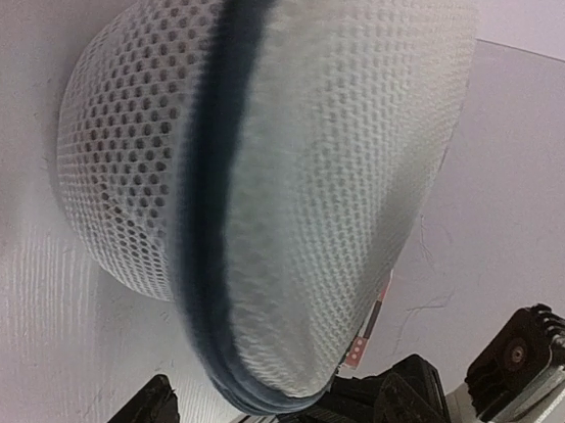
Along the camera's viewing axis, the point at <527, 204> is sixty-two centimetres out.
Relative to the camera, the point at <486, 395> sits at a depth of twelve centimetres.
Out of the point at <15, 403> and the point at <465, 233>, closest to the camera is the point at <15, 403>.
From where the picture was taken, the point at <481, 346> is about sixty-four centimetres away.
